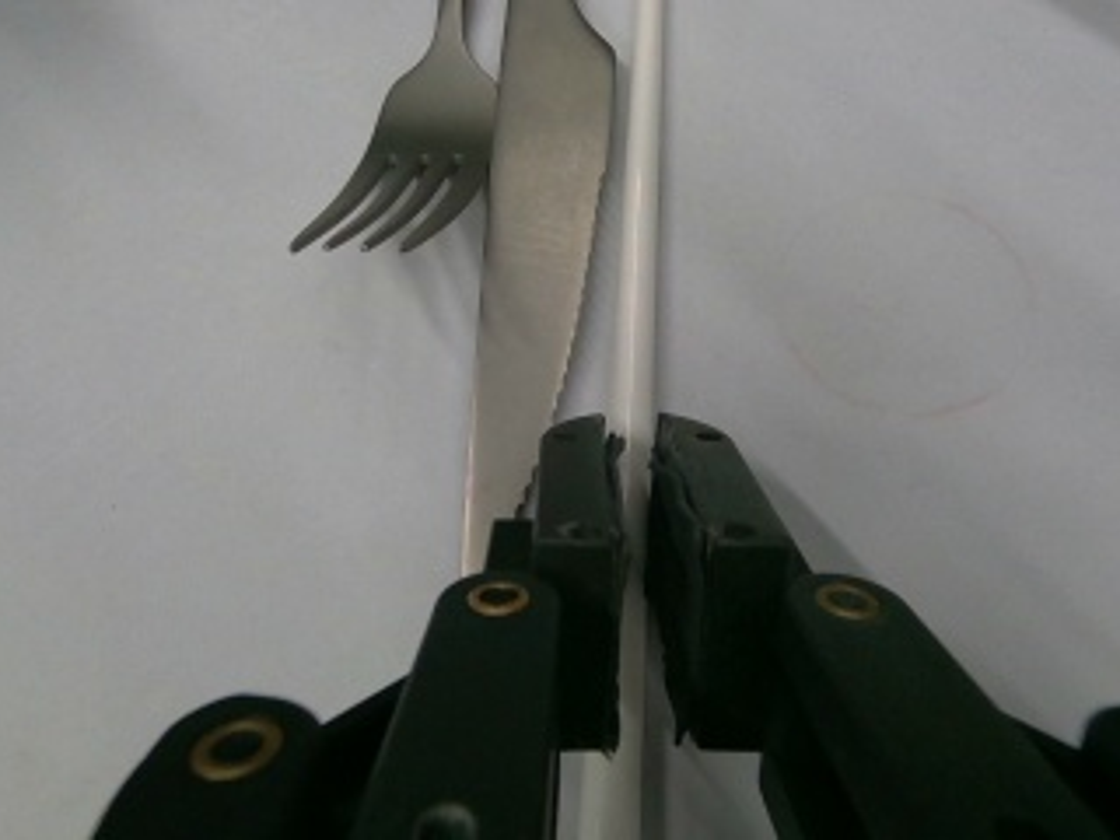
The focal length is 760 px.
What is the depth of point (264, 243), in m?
0.135
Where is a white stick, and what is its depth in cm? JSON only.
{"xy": [610, 778], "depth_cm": 8.7}
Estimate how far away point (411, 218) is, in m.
0.131
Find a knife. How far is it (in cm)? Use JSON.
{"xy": [554, 103], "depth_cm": 13.4}
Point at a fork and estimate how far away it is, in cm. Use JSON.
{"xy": [432, 134], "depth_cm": 13.6}
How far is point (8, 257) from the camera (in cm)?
14.1
